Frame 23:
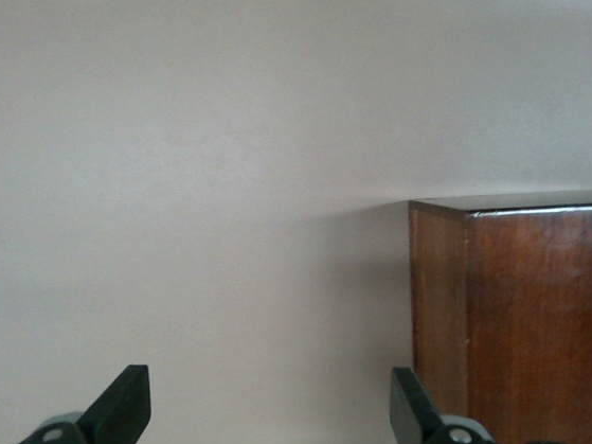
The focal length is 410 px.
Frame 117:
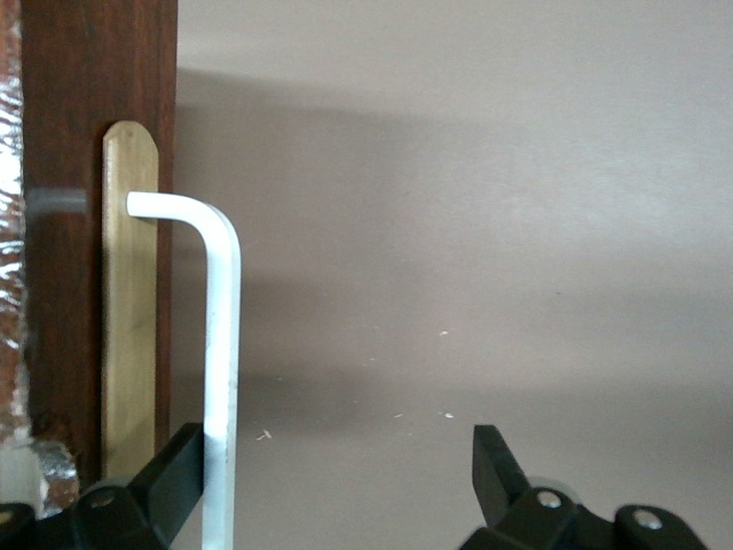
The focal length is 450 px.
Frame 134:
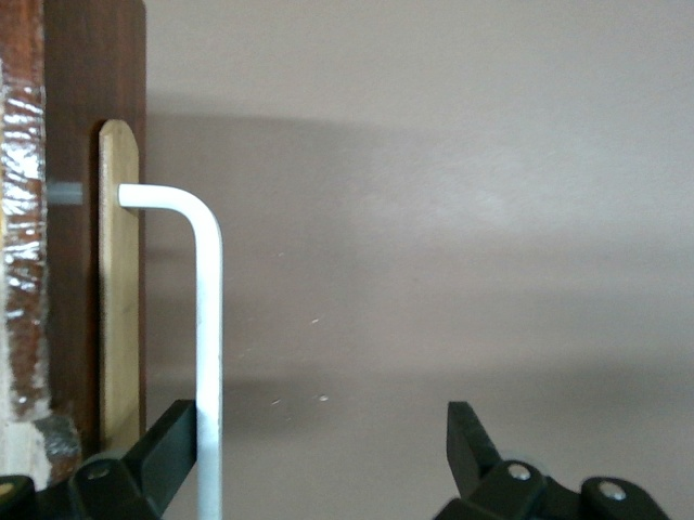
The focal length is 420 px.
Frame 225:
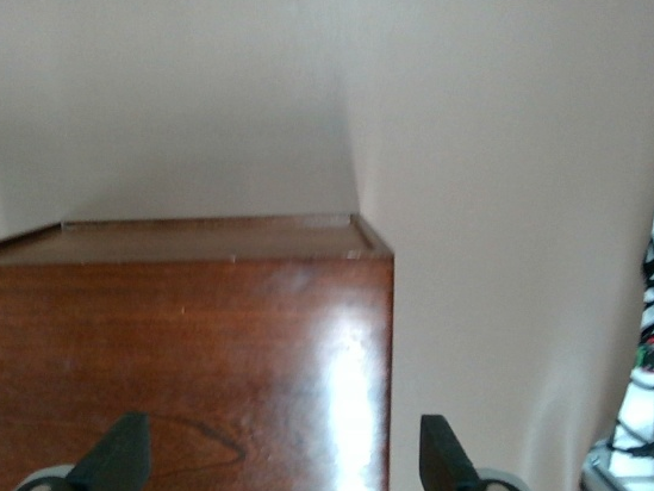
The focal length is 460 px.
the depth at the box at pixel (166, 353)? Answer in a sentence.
That's 330 mm.

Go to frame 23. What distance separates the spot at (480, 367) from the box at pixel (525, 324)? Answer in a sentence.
The distance is about 53 mm.

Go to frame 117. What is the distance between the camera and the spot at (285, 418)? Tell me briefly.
Somewhere near 294 mm.

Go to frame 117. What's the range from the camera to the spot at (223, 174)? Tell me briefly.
Close to 280 mm.

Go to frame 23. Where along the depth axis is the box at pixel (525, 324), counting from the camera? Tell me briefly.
Around 347 mm.

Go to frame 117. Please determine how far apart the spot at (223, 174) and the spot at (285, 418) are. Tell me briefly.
Around 163 mm, point to point.

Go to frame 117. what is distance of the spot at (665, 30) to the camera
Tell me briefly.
Approximately 264 mm.

